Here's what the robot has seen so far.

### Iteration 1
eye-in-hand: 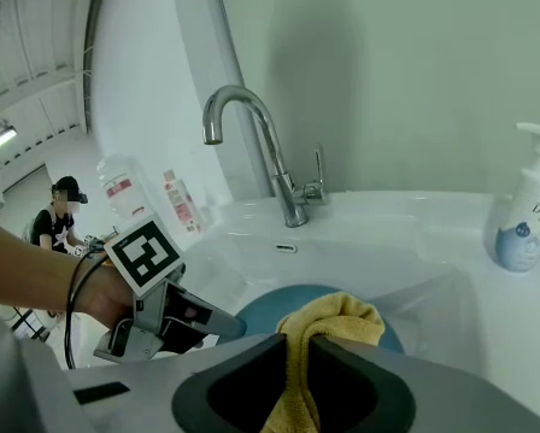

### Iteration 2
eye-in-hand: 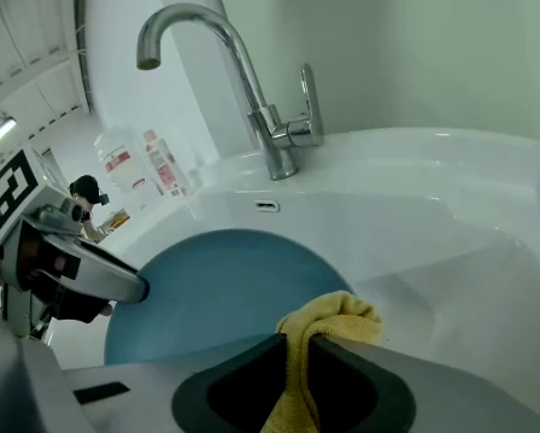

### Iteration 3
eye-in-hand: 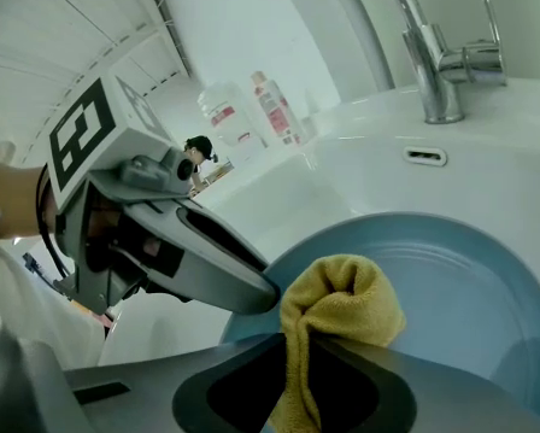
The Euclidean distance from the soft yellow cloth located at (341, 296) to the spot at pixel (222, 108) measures 1516 mm.
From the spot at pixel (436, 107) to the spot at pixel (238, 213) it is 397 mm.
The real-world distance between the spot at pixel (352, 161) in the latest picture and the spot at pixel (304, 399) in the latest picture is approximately 307 mm.
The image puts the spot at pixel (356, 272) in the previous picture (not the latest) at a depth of 194 mm.
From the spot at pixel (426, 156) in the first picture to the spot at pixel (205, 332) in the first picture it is 503 mm.
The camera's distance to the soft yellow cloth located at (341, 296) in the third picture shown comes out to 85 mm.
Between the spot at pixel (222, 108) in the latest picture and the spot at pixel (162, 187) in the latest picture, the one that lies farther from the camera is the spot at pixel (222, 108) in the latest picture.
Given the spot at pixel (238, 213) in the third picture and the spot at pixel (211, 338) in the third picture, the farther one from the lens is the spot at pixel (238, 213) in the third picture.
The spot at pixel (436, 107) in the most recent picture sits 141 mm from the camera.
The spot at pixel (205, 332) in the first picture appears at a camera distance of 181 mm.
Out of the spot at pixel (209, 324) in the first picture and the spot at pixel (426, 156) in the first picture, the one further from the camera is the spot at pixel (426, 156) in the first picture.
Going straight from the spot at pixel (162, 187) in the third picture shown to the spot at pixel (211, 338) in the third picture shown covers 261 mm.
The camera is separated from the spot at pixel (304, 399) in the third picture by 73 mm.
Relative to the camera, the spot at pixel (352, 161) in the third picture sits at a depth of 278 mm.
